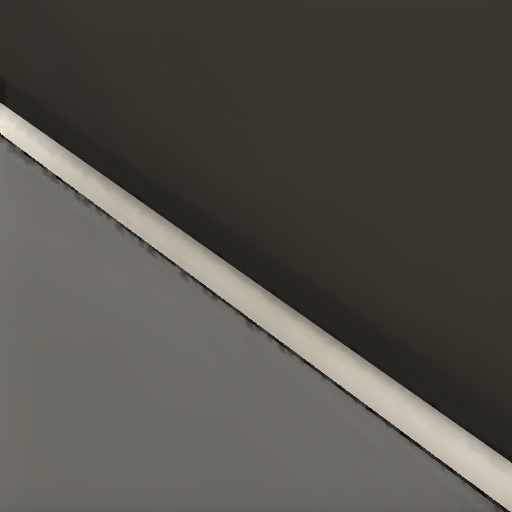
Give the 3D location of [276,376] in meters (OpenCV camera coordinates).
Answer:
(0.011, 0.064, 0.108)

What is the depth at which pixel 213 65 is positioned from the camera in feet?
0.318

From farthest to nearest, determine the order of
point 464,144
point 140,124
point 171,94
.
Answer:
point 140,124, point 171,94, point 464,144

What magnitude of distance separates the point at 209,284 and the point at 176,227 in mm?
211

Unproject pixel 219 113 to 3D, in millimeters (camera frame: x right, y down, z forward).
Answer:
(-22, -84, 120)

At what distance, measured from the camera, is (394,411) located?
1.641 ft

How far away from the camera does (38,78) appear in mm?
268

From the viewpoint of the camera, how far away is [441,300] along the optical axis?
0.138 metres

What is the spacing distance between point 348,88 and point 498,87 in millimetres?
39

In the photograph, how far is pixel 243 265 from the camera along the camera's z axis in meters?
0.482

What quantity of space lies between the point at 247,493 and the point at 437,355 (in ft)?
0.945

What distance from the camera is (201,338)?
76mm

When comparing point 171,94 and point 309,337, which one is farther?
point 309,337

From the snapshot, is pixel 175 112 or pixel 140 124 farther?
pixel 140 124

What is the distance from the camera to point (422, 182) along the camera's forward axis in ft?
0.272

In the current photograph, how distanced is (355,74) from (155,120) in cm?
16.7

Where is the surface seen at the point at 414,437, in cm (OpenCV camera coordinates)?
(37.8, 43.3, 48.6)

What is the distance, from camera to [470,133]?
6.3 cm

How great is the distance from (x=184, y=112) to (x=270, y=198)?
8.4 centimetres

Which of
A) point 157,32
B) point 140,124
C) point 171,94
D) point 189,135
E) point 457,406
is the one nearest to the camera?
point 157,32

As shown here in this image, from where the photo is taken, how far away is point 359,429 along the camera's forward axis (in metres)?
0.135

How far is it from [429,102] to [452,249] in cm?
7.2

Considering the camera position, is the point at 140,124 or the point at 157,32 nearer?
the point at 157,32
